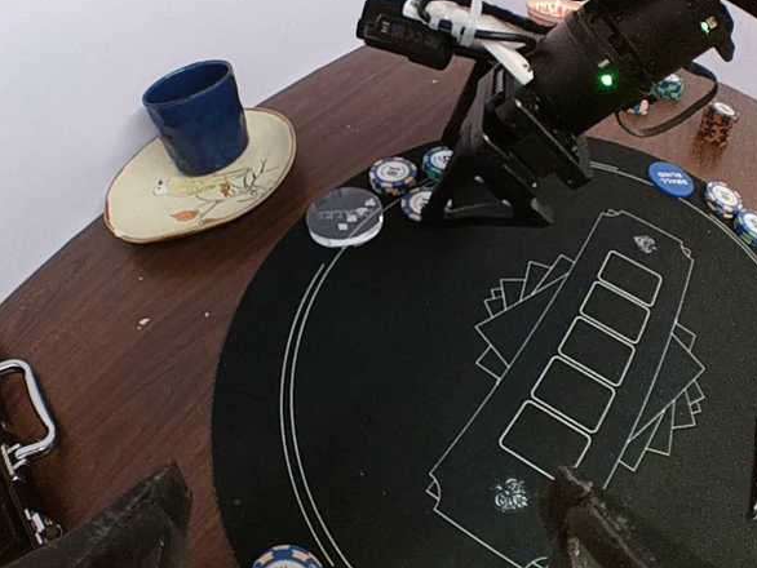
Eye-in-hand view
Determine whether the blue disc at (669,178) is within 20 cm of the end-effector fingertips. (yes/no) -> no
